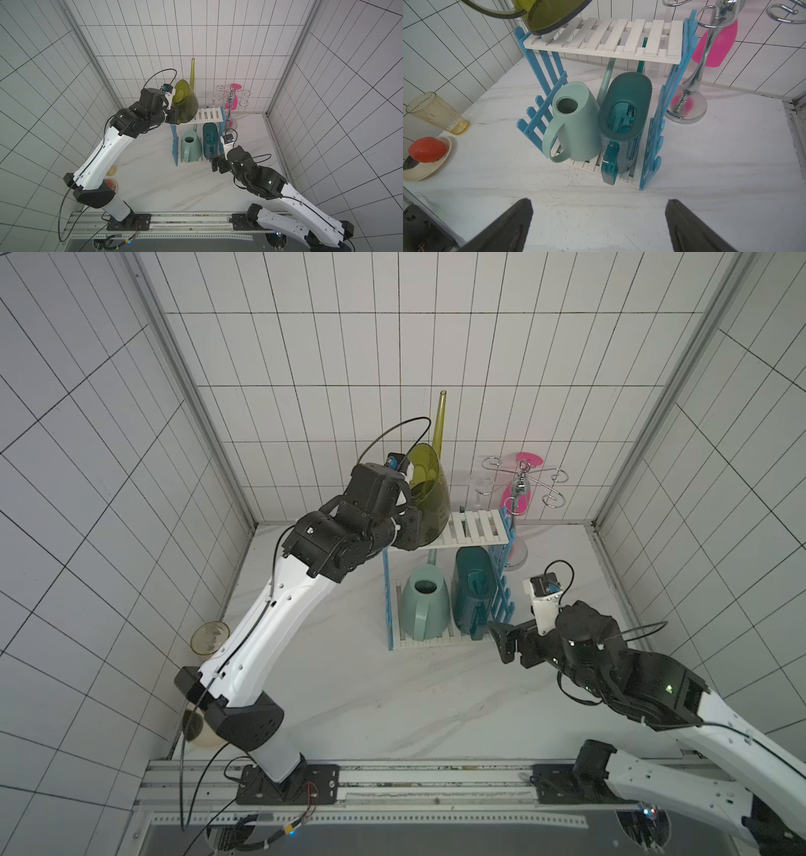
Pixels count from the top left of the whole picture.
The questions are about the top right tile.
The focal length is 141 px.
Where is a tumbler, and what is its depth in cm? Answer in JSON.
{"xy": [438, 113], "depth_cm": 45.7}
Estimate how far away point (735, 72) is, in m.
0.503
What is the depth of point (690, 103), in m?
0.474
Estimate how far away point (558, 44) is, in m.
0.247
